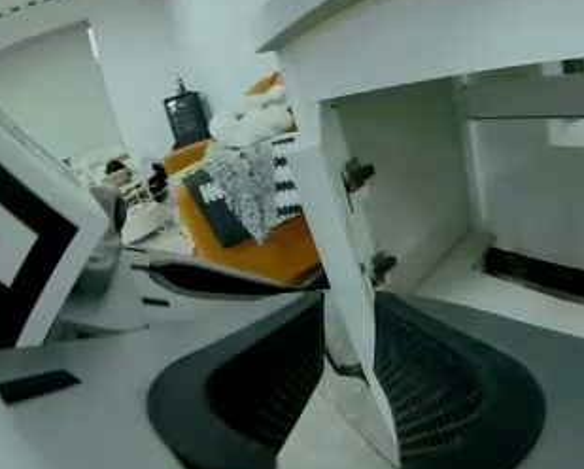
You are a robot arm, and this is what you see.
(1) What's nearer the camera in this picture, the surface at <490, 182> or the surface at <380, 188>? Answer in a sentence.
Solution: The surface at <380, 188> is the nearer one.
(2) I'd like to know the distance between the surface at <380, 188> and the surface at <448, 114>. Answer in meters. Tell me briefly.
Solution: About 0.28 m apart.
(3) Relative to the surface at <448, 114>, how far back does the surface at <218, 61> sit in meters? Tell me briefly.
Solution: Looks like 1.44 m.
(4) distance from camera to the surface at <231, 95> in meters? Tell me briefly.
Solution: Around 2.05 m.
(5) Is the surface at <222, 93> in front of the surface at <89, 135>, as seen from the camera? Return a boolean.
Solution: true
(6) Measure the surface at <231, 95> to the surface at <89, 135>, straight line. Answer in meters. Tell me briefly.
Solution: Roughly 2.52 m in a straight line.
